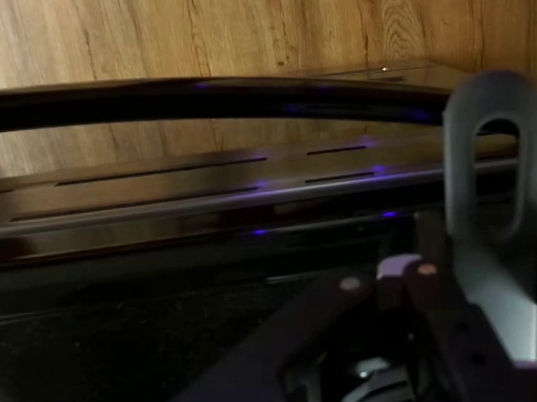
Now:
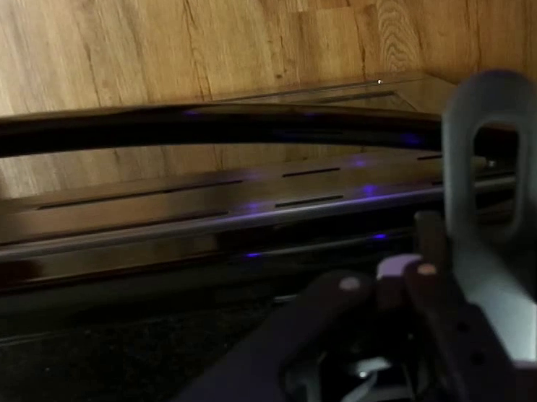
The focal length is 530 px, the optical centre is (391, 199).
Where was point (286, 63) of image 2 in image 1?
[288, 50]
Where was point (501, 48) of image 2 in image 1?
[505, 38]
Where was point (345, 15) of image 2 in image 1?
[348, 2]
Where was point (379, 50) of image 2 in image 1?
[382, 37]
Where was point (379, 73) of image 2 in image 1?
[382, 61]
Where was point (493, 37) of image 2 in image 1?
[496, 26]
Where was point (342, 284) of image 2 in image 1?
on the gripper
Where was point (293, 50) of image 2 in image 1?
[295, 37]
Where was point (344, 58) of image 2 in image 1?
[347, 45]
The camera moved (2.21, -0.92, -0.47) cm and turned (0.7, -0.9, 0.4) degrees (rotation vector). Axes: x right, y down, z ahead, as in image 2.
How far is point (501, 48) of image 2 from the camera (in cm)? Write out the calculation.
Match in image 1: (505, 38)
Lens distortion: small
With the camera's turn undone = (505, 38) rotated by (-0.7, 0.9, -0.4) degrees = (512, 44)
Parallax in x = 512 - 501 = 11 px
Pixels from centre = 512 - 391 = 121 px
Depth = (focal length × move right - pixels from centre × move ahead) / parallax = (530 × 2.21 - 121 × (-0.47)) / 11 = (1171.3 - (-56.87)) / 11 = 1228.17 / 11 = 111.7 cm
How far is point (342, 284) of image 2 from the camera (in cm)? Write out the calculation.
Match in image 1: it moves with the camera, so can't triangulate
Depth by eye ≈ 11.8 cm
